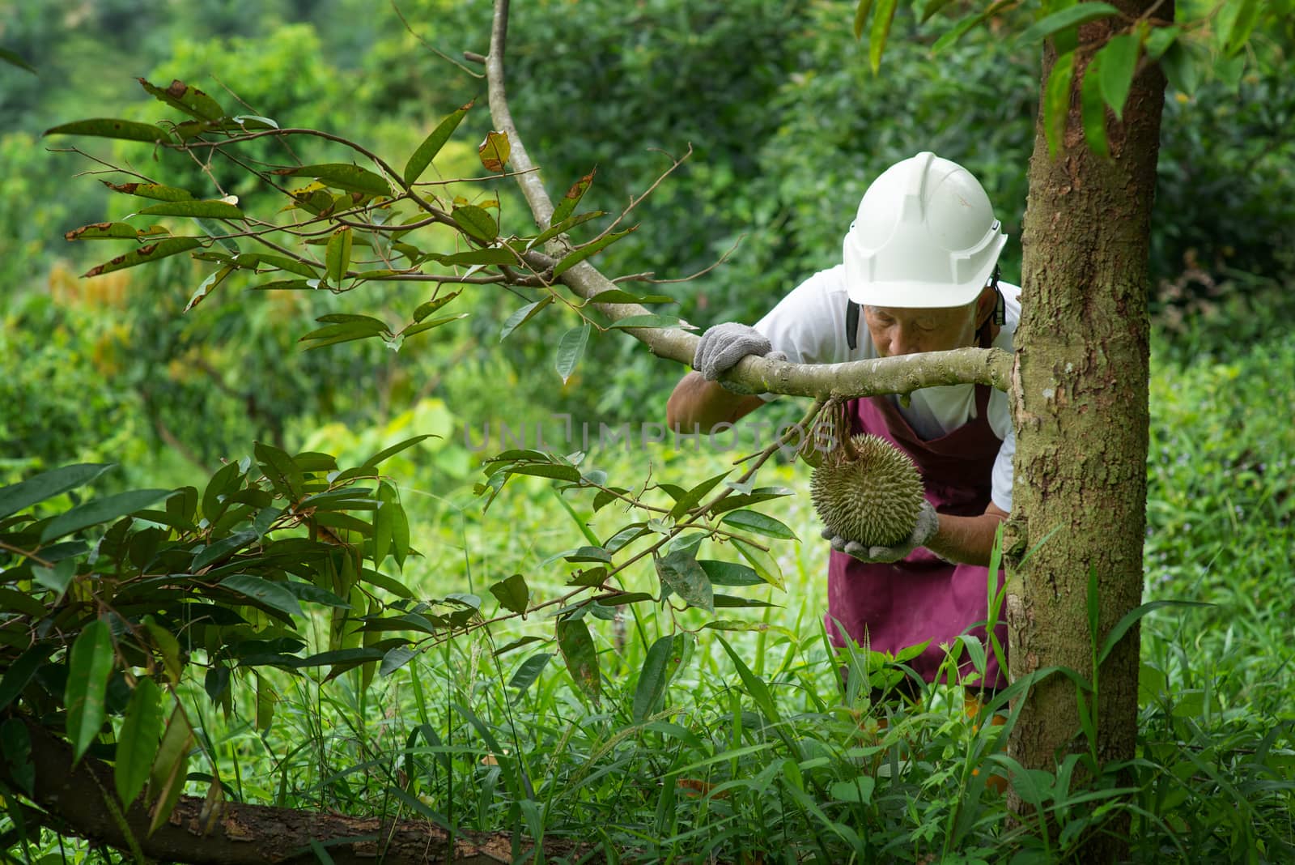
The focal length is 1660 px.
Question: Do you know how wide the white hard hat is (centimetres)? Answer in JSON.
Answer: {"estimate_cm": 22}

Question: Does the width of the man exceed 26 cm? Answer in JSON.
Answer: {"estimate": true}

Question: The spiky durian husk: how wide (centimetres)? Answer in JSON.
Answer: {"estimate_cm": 15}

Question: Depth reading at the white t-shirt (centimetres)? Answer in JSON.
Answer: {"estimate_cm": 261}

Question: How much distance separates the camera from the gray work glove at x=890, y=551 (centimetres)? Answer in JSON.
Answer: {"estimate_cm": 229}

